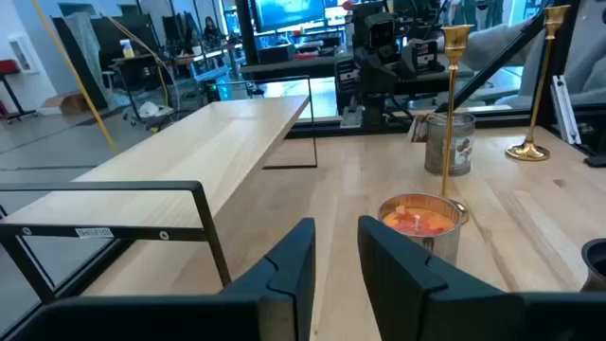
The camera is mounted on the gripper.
Estimate the camera's range to the surface at column 127, row 137. Roughly is fine. Answer in a sentence.
Seen from the camera, the surface at column 127, row 137 lies at a depth of 3713 mm.
how far away is the surface at column 198, row 258 from the camera in this shot
Roughly is fine. Answer in a sentence.
From the lens, the surface at column 198, row 258 is about 411 mm away.
Could you estimate how far the surface at column 349, row 150 is from the camera? Roughly is fine. Answer in a sentence.
The depth of the surface at column 349, row 150 is 676 mm.
how far apart the surface at column 68, row 29 and the surface at column 127, row 137
Roughly is fine. Answer in a sentence.
The vector from the surface at column 68, row 29 to the surface at column 127, row 137 has a length of 1804 mm.
What distance is the surface at column 68, row 29 from the camera at? Roughly is fine. Answer in a sentence.
In camera coordinates, the surface at column 68, row 29 has a depth of 4038 mm.
Estimate depth: the surface at column 517, row 122. Roughly is fine. Answer in a sentence.
Along the camera's viewing axis, the surface at column 517, row 122 is 682 mm out.
How far does the camera sit from the surface at column 326, row 52? Roughly is fine. Answer in a sentence.
The distance from the camera to the surface at column 326, row 52 is 1137 mm.
Tell me if the surface at column 107, row 201 is nearer to the camera than 100 mm.
No.
